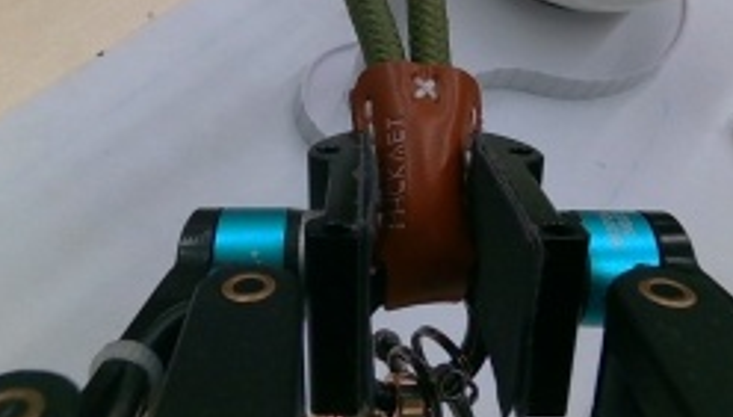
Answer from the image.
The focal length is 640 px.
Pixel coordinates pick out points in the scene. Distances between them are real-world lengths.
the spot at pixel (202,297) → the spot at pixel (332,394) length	2.3cm
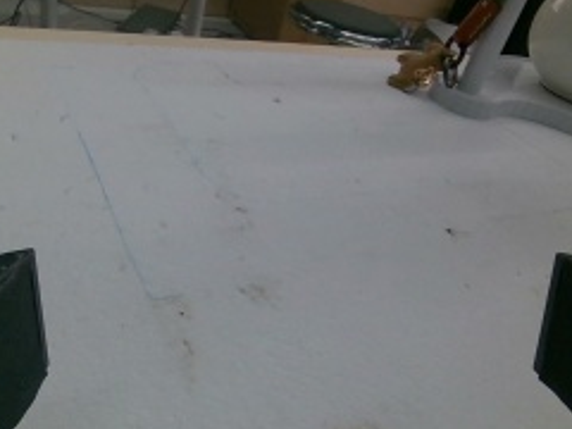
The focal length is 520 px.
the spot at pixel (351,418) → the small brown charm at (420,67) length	34.7cm
